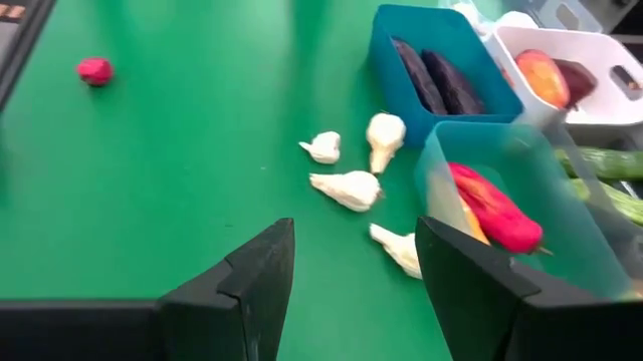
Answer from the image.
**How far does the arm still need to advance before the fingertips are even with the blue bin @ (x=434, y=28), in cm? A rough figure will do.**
40 centimetres in the pointing direction.

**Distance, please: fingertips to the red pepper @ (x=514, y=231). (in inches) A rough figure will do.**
About 10 inches from the red pepper @ (x=514, y=231).

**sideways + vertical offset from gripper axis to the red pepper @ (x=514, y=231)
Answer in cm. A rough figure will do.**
You'd move 17 centimetres to the right and 9 centimetres down.

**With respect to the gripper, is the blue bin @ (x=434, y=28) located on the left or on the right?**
Confirmed: right.

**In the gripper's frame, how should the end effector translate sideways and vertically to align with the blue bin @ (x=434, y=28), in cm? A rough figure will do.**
To center the blue bin @ (x=434, y=28) on the tool axis, the gripper moves 15 centimetres to the right and 9 centimetres up.

